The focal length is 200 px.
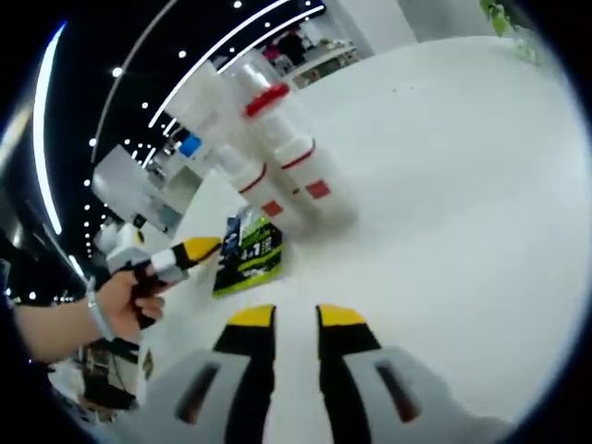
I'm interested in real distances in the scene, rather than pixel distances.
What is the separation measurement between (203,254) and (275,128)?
0.577 ft

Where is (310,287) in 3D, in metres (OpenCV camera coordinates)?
(0.011, 0.057, 0.157)

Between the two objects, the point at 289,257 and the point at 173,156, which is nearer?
the point at 289,257

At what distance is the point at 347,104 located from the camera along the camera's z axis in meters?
0.346

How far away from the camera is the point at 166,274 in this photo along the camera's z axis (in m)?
0.196

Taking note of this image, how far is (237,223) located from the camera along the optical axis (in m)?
0.291

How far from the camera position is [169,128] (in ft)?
12.999

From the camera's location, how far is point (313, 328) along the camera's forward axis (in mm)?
132

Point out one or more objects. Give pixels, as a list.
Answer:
- bottles (278,167)

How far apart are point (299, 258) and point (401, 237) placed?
9.6 centimetres

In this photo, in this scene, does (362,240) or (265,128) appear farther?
(362,240)

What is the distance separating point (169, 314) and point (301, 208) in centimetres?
32.0

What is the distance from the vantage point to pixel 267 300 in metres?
0.174

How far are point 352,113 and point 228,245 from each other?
12.13 inches

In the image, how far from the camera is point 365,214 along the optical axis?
16.8 cm

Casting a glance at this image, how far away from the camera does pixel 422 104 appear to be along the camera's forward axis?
20.8 centimetres

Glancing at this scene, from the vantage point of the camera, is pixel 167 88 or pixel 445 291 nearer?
pixel 445 291

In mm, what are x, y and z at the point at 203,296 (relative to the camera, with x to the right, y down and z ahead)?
(-133, 109, 238)
